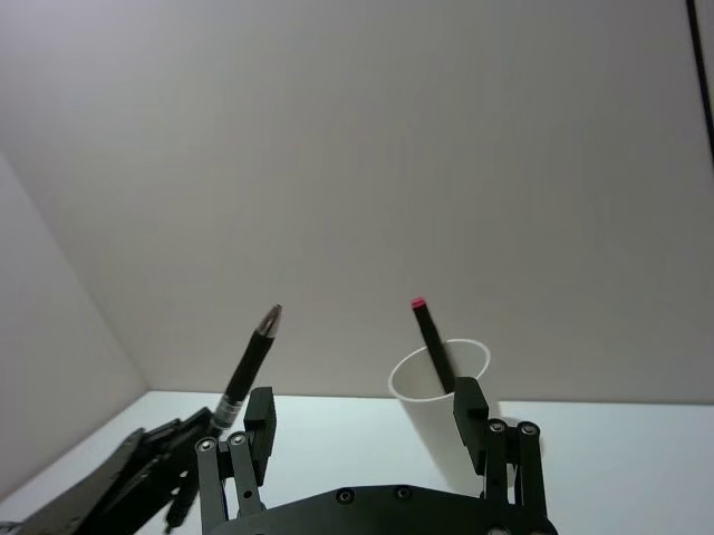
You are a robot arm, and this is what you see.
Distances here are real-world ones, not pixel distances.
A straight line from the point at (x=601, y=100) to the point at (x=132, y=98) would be 0.519m long.
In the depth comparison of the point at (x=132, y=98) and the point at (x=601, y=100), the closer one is the point at (x=601, y=100).
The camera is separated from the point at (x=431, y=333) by 0.398m.
